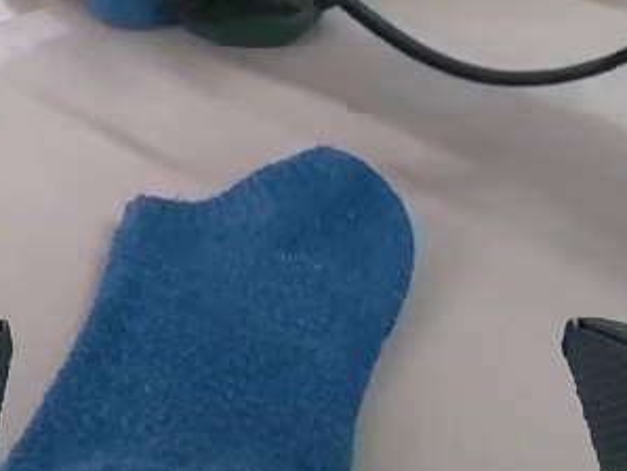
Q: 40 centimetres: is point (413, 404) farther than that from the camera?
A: No.
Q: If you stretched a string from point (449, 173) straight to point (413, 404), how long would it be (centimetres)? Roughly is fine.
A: ~11 centimetres.
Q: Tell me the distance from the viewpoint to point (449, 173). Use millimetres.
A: ~310 millimetres.
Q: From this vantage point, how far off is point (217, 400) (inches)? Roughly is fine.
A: ~8 inches.
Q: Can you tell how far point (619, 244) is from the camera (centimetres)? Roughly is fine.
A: ~29 centimetres.
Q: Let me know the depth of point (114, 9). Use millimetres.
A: ~381 millimetres.
